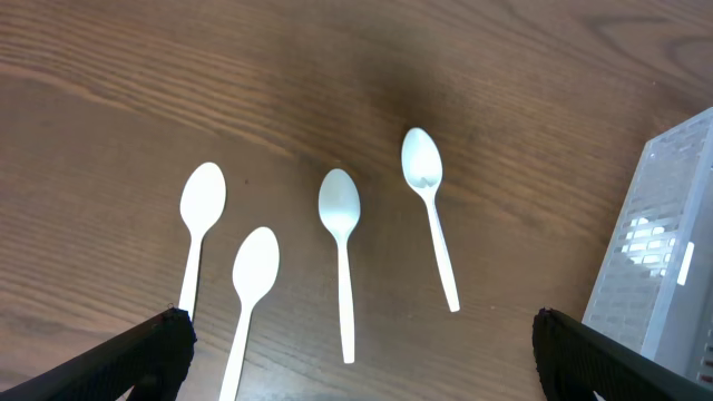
the white plastic utensil near x=421, y=165 lateral offset from the fingertips (millimetres):
right 58
the white plastic utensil near x=421, y=165 approach depth from the fingertips (millimetres):
245
